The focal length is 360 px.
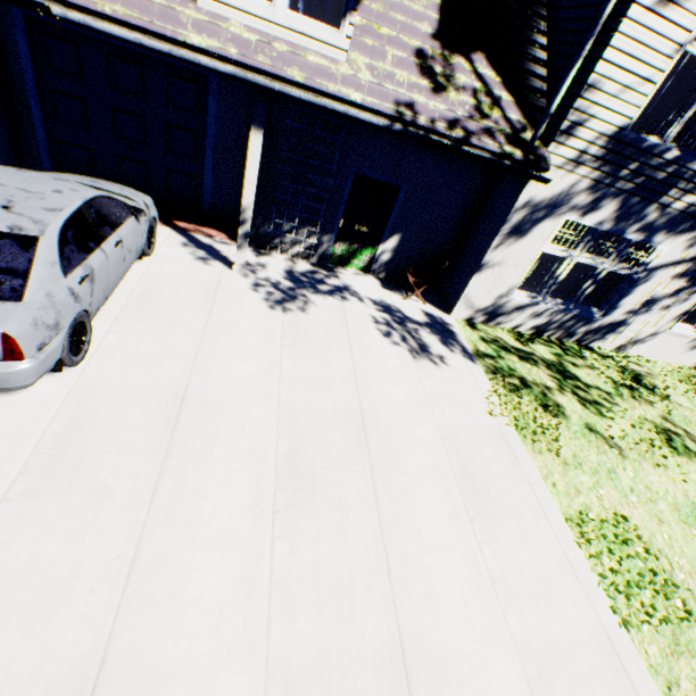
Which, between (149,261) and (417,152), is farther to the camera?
(417,152)

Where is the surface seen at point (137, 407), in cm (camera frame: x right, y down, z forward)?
(-260, 74, 443)

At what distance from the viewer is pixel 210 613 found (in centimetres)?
314

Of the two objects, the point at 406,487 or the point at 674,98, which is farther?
the point at 674,98

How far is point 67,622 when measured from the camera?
283 centimetres

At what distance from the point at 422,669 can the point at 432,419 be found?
320 cm

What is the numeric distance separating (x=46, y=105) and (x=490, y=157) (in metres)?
8.78

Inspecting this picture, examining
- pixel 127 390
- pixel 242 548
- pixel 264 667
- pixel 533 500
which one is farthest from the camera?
pixel 533 500

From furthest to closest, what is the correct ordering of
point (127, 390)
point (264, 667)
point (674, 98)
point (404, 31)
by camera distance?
point (674, 98), point (404, 31), point (127, 390), point (264, 667)

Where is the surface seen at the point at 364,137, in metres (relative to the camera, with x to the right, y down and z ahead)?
(0.32, -4.13, 7.19)

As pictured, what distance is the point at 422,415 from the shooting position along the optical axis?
5.86m

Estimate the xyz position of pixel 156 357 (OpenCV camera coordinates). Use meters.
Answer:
(-2.72, 0.14, 5.11)

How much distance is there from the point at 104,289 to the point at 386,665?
5494 mm

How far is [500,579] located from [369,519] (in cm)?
165

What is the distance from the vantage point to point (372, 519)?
4.27 metres

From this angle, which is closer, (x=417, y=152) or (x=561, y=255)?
(x=417, y=152)

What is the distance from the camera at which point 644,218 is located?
7626 millimetres

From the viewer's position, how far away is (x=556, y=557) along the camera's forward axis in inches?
182

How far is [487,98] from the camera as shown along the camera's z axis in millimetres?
6340

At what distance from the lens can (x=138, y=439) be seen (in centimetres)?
413

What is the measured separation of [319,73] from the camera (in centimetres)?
540

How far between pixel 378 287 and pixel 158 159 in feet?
18.8

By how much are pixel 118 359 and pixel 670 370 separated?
1314 centimetres
